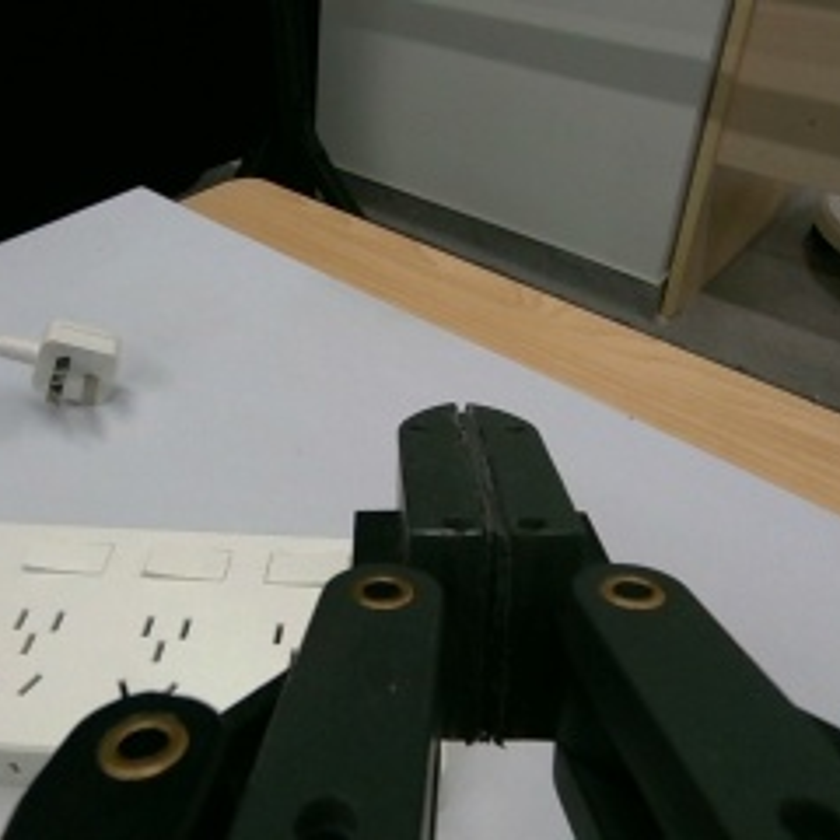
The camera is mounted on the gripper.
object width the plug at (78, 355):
1.4 in
